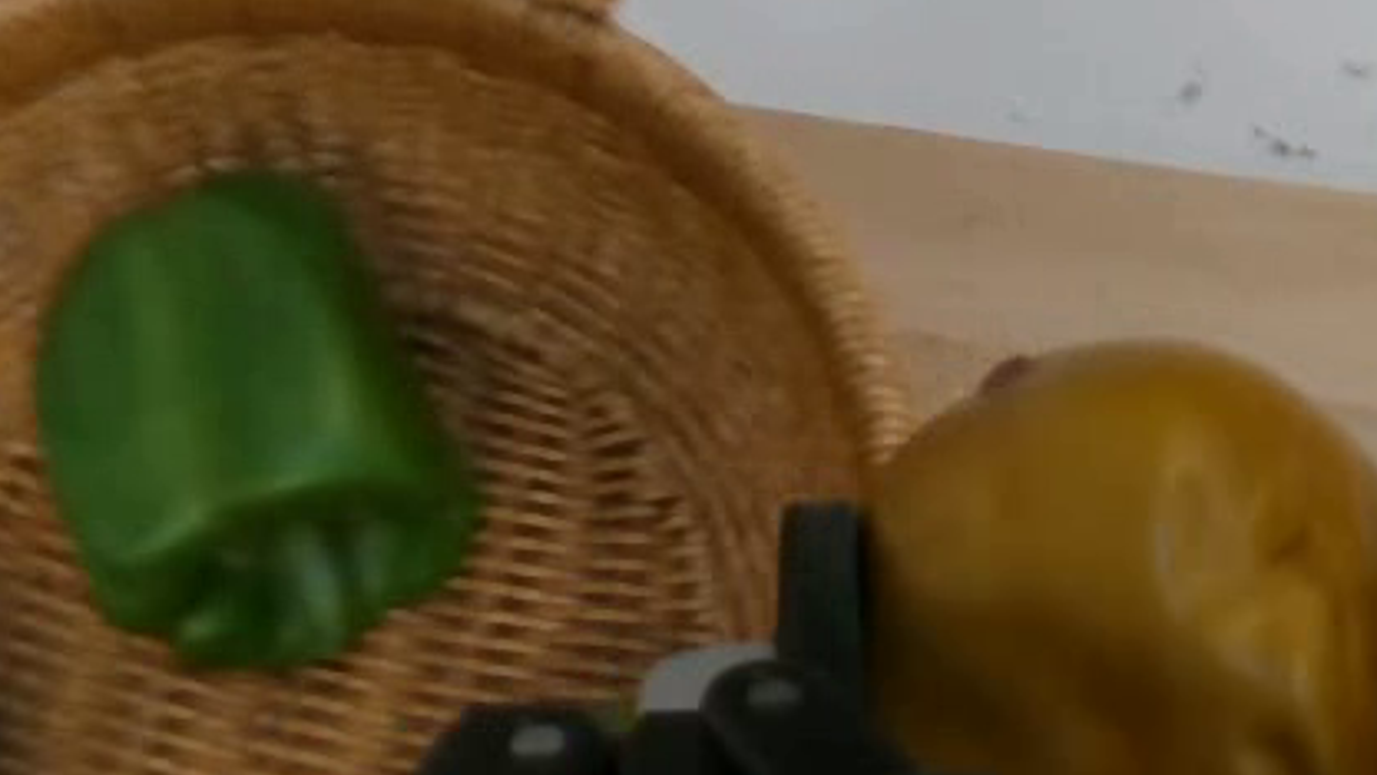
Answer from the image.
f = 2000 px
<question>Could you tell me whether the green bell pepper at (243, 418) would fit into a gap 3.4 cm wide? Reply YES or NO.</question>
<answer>NO</answer>
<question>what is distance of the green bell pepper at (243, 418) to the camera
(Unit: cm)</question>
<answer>34.7 cm</answer>
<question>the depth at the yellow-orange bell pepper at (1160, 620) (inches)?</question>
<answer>6.2 in</answer>
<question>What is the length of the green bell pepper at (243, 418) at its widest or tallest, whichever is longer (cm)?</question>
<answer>9.1 cm</answer>
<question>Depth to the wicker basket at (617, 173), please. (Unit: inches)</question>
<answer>15.2 in</answer>
